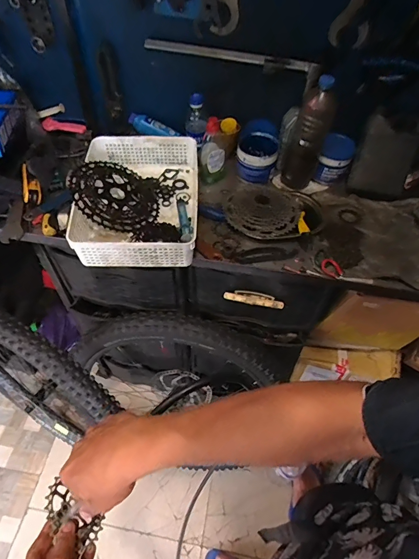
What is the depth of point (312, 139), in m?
0.812
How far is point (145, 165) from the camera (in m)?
0.766
